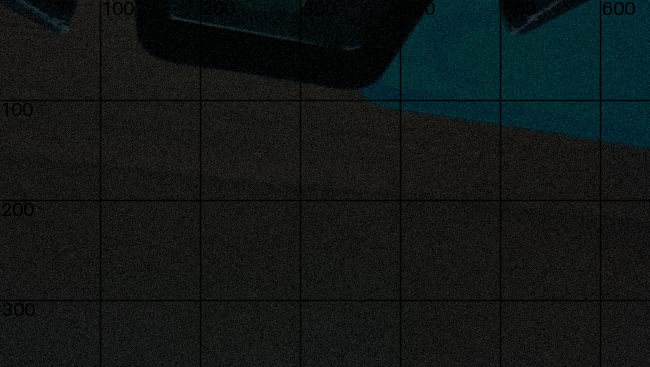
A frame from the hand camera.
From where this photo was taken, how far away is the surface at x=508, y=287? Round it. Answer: That's 70 centimeters.
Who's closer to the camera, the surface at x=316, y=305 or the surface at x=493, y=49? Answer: Going with the surface at x=493, y=49.
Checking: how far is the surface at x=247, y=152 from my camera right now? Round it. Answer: 55 centimeters, roughly.
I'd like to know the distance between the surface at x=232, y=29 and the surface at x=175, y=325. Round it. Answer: Roughly 37 centimeters.
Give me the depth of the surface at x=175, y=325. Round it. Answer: It's roughly 53 centimeters from the lens.
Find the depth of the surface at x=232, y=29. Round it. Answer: 34 centimeters.
